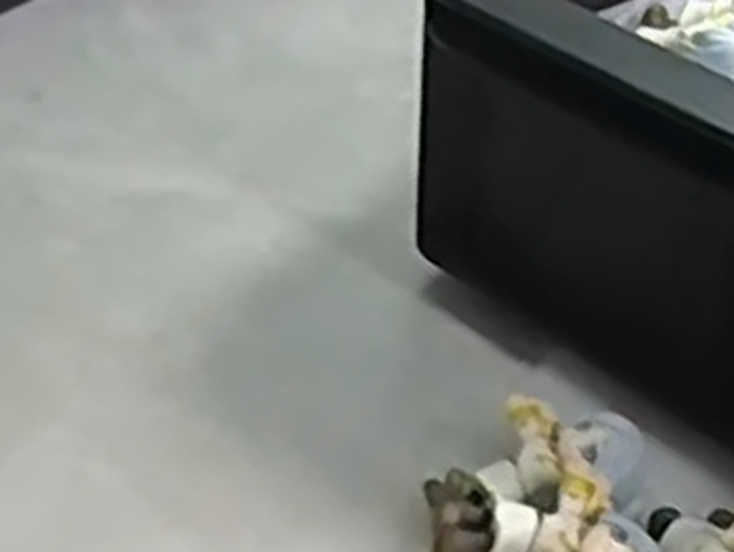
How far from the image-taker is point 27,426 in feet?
1.44

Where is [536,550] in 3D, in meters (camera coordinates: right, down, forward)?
(0.045, 0.072, 0.370)

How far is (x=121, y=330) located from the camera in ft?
1.53

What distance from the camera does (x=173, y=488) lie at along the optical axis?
423 mm

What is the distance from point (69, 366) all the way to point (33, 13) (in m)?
0.21

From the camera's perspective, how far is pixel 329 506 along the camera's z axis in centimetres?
42.0

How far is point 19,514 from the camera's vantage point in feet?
1.38

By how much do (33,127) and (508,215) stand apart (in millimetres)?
209

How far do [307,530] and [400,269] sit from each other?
11.4 cm

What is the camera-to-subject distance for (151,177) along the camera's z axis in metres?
0.53

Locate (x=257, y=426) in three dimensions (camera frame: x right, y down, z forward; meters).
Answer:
(-0.033, 0.046, 0.441)

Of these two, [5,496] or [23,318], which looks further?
[23,318]

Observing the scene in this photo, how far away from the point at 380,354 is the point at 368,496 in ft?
0.18

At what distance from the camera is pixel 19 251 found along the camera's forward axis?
49.3cm

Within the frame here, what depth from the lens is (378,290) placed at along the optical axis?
485 millimetres

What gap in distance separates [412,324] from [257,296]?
0.176 ft

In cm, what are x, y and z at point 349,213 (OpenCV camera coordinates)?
(-0.6, -2.3, 51.3)

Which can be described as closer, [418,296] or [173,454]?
[173,454]

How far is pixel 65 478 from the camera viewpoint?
426 mm

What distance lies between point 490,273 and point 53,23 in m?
0.25
